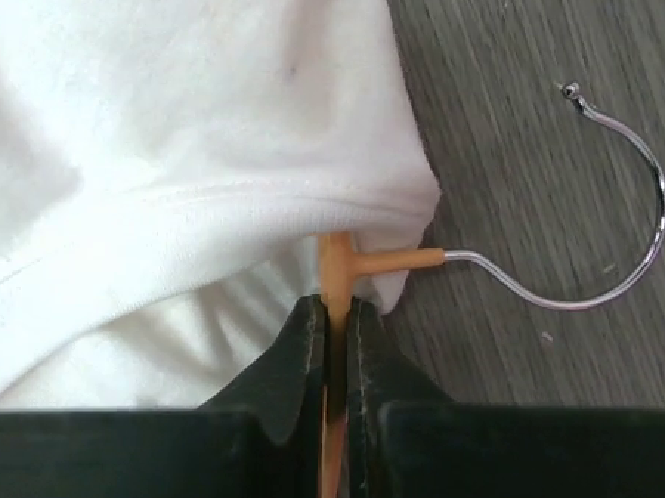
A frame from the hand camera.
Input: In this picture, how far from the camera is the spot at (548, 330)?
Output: About 154mm.
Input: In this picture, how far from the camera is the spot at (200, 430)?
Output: About 38mm.
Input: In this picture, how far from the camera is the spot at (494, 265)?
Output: About 151mm.
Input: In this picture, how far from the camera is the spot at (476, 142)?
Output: About 149mm.
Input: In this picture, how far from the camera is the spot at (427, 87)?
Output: About 148mm.
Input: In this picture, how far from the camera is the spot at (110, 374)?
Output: About 148mm.
